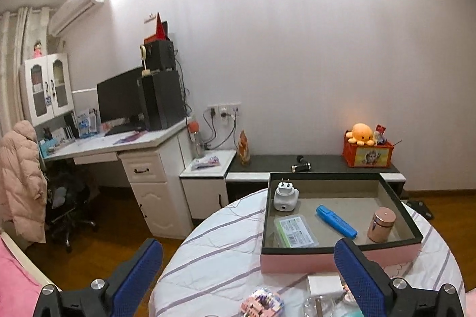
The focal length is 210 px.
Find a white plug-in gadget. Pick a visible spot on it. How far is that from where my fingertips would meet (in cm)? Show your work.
Where the fingertips would meet: pixel (246, 233), depth: about 13.1 cm
White plug-in gadget: pixel (286, 197), depth: about 42.3 cm
Ahead = object depth - fingertip depth = 42.3 - 13.1 = 29.2 cm
Right of the fingertips: about 8.2 cm
Down from the fingertips: about 0.2 cm
Total distance = sqrt(ahead^2 + right^2 + down^2) = sqrt(29.2^2 + 8.2^2 + 0.2^2) = 30.3 cm
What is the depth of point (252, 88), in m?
1.307
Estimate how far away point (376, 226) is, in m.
0.313
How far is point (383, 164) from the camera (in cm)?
118.9
